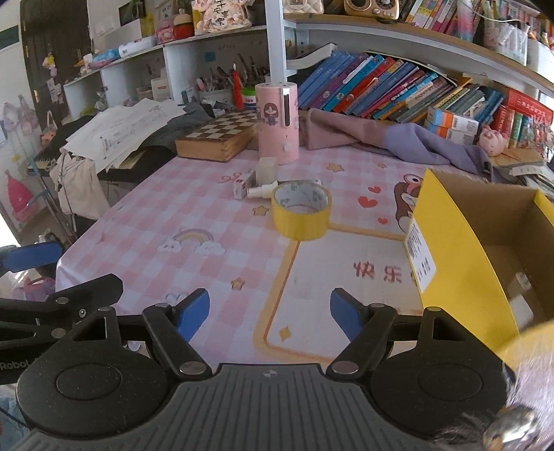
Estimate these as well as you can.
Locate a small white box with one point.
<240, 187>
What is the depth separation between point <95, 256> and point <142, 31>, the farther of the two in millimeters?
approx. 456 millimetres
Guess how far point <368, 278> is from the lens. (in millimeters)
approx. 295 millimetres
